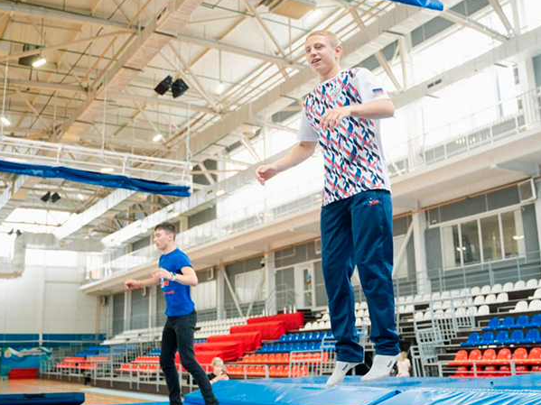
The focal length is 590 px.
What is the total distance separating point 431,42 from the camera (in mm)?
17070

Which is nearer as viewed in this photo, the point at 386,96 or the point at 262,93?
the point at 386,96

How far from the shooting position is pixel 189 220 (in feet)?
103

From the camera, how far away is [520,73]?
14.7m

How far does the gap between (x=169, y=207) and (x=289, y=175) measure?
4703 mm

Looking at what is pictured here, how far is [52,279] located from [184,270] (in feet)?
112

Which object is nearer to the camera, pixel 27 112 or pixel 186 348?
pixel 186 348

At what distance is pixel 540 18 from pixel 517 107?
7.28 ft

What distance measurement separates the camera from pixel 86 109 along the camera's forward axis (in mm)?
16910

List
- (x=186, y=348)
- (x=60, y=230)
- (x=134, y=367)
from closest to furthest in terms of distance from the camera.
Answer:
(x=186, y=348), (x=134, y=367), (x=60, y=230)

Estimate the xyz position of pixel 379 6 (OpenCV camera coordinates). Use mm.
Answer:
(2944, -5281, 15578)

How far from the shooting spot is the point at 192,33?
17.0 m

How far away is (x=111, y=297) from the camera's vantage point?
3732 cm

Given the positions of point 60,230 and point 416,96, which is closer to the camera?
point 416,96

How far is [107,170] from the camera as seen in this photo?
52.9 ft

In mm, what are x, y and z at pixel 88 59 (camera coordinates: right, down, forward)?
(-5702, -4477, 18701)

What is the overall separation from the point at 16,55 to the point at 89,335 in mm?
25262

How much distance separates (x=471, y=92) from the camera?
52.6 feet

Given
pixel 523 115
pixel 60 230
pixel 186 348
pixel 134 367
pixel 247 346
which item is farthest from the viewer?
pixel 60 230

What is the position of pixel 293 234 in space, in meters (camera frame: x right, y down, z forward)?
(0.87, 1.16, 21.58)

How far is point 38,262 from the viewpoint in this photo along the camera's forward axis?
3583cm

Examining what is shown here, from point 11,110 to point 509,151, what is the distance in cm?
1678

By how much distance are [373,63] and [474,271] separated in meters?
7.93
